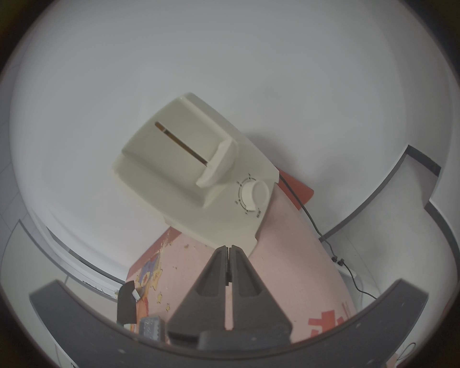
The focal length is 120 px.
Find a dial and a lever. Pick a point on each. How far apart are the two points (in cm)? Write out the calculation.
Dial: pixel (254, 194), depth ≈ 11.9 cm
Lever: pixel (216, 163), depth ≈ 10.4 cm
Offset across the image ≈ 4.5 cm
Depth offset = 11.9 − 10.4 = 1.5 cm
Straight-line distance = √(offset across the image² + depth offset²) = √(4.5² + 1.5²) = 4.7 cm
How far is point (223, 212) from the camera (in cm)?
11.2
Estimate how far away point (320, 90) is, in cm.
21.6
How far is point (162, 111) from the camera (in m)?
0.094
